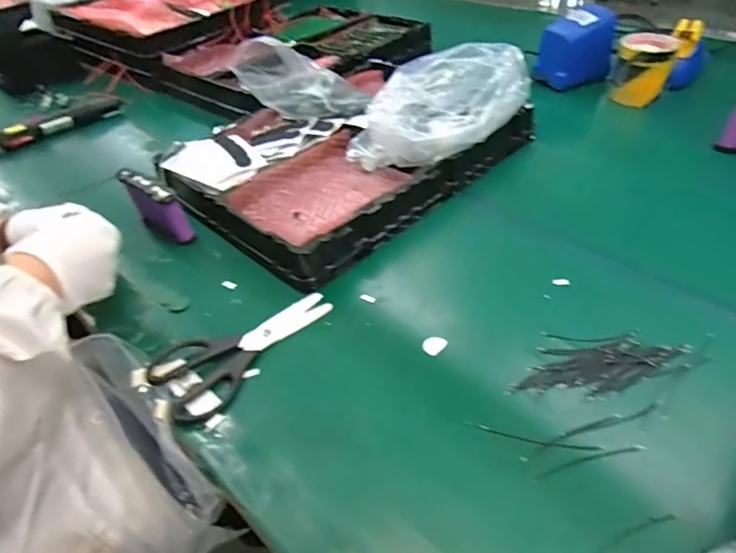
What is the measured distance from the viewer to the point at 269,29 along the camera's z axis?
1228 millimetres

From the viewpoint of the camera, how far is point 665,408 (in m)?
0.453

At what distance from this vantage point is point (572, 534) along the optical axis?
376 millimetres

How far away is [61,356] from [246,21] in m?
0.999

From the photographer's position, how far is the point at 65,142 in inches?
38.93

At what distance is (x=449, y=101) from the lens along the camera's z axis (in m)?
0.690

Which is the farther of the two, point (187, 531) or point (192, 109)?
point (192, 109)

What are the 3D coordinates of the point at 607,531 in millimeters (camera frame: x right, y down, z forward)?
(175, 186, 374)

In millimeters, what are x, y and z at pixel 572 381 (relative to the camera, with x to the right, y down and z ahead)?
(190, 98, 475)

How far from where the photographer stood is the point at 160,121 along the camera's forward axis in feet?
3.582

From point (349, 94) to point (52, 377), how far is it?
61.0 centimetres

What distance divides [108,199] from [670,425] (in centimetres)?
68.0

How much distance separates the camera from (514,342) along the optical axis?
1.679 feet

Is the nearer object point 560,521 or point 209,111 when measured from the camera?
point 560,521

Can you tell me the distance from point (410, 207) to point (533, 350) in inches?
10.13

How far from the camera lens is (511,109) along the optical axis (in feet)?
2.289

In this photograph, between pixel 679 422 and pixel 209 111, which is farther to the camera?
pixel 209 111

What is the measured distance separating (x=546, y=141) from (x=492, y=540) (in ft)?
2.832

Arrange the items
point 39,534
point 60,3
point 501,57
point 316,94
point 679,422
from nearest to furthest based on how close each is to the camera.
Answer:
point 679,422 → point 39,534 → point 501,57 → point 316,94 → point 60,3

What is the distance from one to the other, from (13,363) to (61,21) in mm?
1232

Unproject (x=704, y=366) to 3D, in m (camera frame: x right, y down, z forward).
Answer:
(0.322, 0.086, 0.489)

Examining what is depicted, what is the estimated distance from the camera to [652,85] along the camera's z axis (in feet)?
2.830

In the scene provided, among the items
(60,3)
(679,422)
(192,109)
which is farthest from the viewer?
(60,3)
